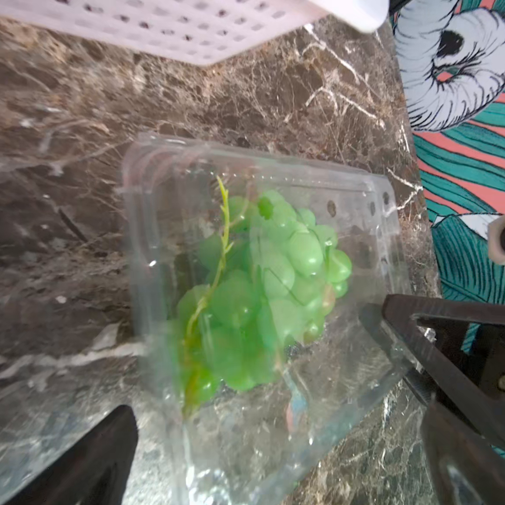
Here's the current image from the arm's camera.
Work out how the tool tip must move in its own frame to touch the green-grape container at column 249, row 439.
left 16 millimetres; down 87 millimetres; forward 49 millimetres

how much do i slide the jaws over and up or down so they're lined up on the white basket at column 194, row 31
left 39 millimetres; up 114 millimetres

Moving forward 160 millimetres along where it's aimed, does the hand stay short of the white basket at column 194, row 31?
nope

